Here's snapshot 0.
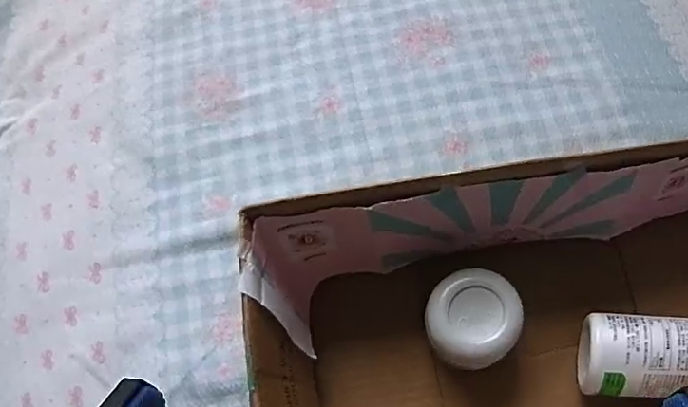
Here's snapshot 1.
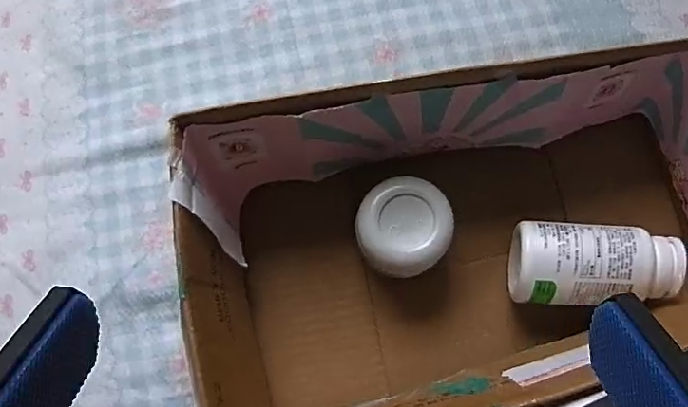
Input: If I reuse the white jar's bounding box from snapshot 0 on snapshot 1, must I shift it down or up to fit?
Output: up
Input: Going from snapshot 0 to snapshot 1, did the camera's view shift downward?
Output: yes
